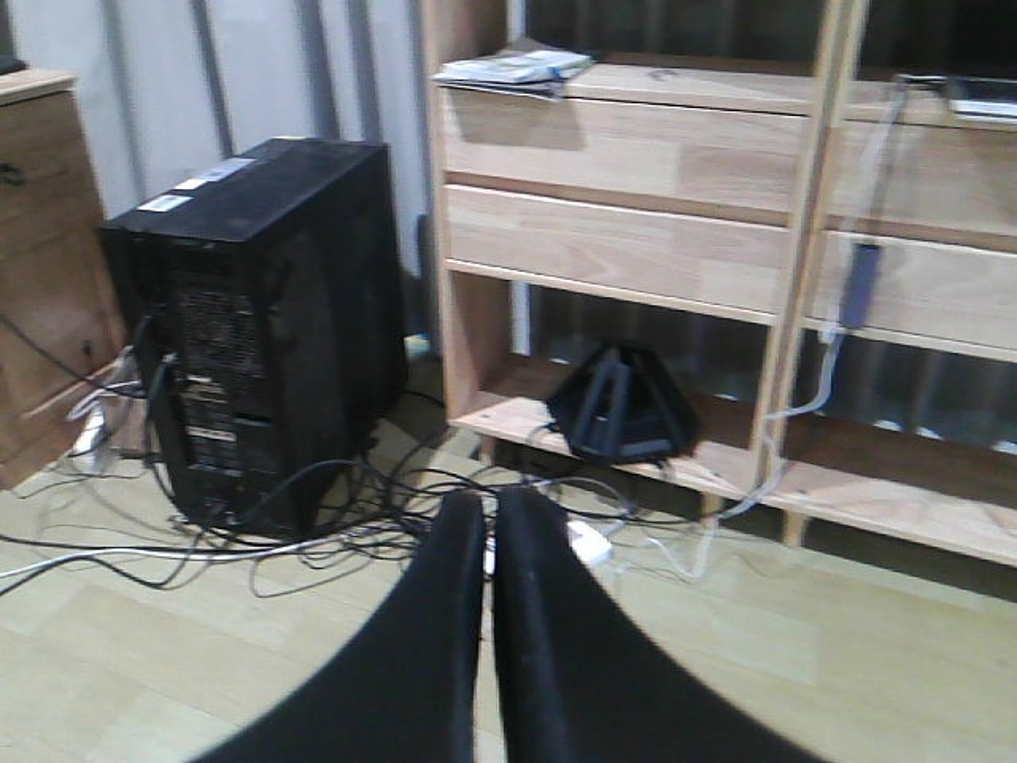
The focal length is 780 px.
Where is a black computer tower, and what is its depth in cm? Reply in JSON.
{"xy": [256, 274], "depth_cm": 118.0}
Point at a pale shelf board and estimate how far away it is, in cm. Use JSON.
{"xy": [973, 528], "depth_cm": 127.5}
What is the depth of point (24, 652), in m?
1.245
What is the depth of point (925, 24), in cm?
123.9
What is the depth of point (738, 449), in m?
1.440
